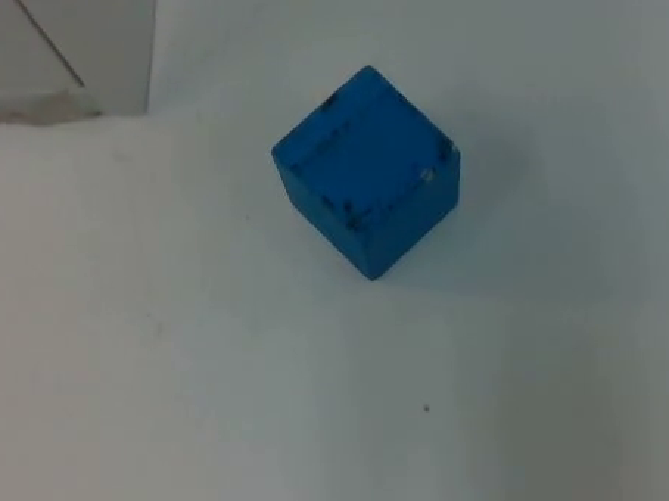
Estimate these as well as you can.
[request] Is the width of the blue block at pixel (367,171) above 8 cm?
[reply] No.
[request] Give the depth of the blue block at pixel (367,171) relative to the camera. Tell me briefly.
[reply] The blue block at pixel (367,171) sits 32.1 cm from the camera.
